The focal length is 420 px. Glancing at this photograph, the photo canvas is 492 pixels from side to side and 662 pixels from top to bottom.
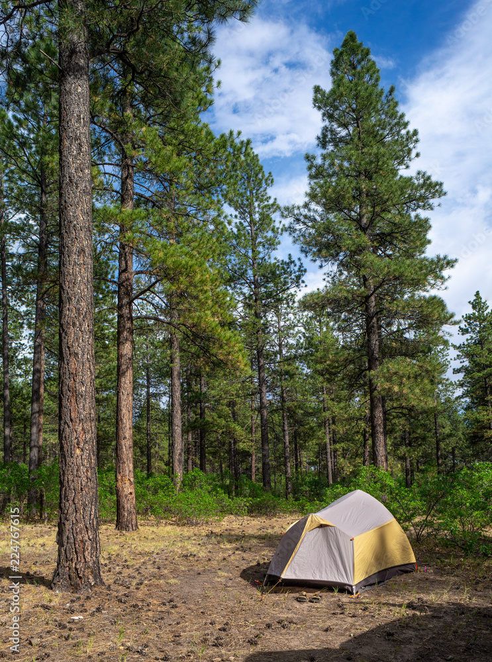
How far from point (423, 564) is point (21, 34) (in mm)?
11381

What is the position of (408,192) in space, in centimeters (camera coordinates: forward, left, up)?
(1254, -485, 415)

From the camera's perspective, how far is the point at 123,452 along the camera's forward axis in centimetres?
967

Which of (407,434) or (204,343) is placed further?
(407,434)

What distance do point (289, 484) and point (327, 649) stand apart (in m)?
16.7

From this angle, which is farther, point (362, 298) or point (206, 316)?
point (362, 298)

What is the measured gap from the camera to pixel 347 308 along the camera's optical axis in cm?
1323

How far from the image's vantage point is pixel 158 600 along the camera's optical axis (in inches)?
217

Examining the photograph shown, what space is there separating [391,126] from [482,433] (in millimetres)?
18254

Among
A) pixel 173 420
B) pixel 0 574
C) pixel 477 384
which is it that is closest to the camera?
pixel 0 574

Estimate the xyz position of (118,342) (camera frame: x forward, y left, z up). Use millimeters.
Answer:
(10195, 3090, -282)

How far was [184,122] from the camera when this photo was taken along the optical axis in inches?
388

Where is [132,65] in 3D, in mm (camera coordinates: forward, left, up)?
(7668, 2082, 4860)

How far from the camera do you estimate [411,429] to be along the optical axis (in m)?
31.0

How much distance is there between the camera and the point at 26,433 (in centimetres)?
3400

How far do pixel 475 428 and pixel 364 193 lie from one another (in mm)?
17801

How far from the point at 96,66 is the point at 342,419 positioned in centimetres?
1771

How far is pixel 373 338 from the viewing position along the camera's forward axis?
12398 millimetres

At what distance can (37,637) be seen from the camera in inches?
164

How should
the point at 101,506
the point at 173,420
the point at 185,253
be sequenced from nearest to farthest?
the point at 185,253, the point at 101,506, the point at 173,420

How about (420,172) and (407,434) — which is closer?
(420,172)

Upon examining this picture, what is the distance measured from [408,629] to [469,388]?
91.7 feet

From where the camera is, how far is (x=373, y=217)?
12672 mm
